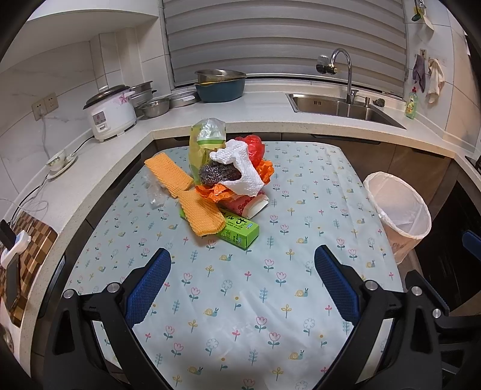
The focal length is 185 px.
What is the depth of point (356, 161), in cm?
63.5
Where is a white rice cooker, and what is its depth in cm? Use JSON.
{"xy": [109, 115], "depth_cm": 60.3}
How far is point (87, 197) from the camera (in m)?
0.364
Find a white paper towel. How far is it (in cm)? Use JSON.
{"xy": [241, 168], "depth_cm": 27.0}
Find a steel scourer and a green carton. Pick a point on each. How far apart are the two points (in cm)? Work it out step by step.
Steel scourer: at (217, 173), depth: about 31.6 cm
Green carton: at (241, 230), depth: about 30.4 cm
Difference across the image: about 10.2 cm
Depth difference = 31.6 - 30.4 = 1.2 cm
Total distance = sqrt(difference across the image^2 + depth difference^2) = sqrt(10.2^2 + 1.2^2) = 10.3 cm
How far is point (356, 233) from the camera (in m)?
0.297
